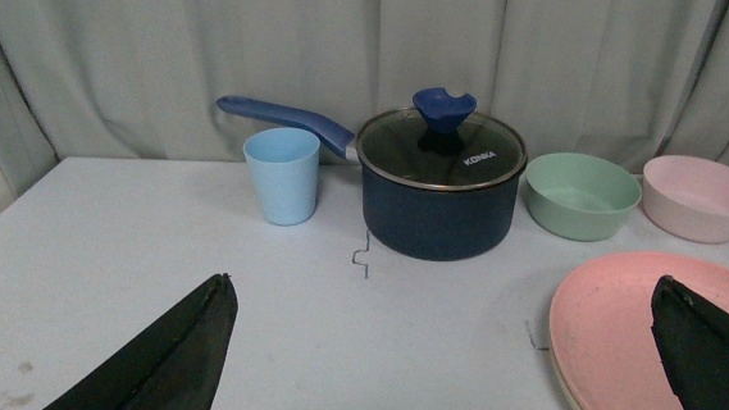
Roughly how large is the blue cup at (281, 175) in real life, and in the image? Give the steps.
Real size ≈ 10.2 cm
Opposite edges: (281, 128), (281, 224)
Size in pixels = 224 - 128 = 96 px
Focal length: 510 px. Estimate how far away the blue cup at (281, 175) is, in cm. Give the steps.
Depth = focal length · real size / size in pixels = 510 · 10.2 / 96 = 54.2 cm
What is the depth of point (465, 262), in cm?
49.8
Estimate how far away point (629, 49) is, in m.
0.549
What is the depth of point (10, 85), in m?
0.568
